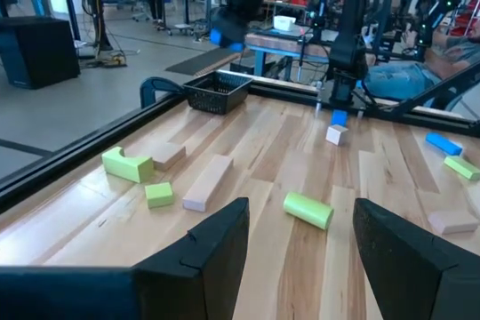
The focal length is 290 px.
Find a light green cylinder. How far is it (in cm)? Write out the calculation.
Position in the image: (302, 207)
Opposite edges: (284, 200), (330, 219)
Size in pixels = √((330 − 284)² + (219 − 200)²) = 50 px
True size ≈ 6.4 cm
Depth = focal length × true size / size in pixels = 290 × 6.4 / 50 = 37.1 cm
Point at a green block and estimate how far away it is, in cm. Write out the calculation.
Position in the image: (132, 169)
Opposite edges: (101, 155), (152, 173)
Size in pixels = √((152 − 101)² + (173 − 155)²) = 54 px
True size ≈ 7.2 cm
Depth = focal length × true size / size in pixels = 290 × 7.2 / 54 = 38.7 cm
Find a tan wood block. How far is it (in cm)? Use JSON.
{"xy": [204, 188], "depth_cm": 39.3}
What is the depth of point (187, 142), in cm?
51.5
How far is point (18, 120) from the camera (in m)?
2.261
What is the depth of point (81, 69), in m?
3.409
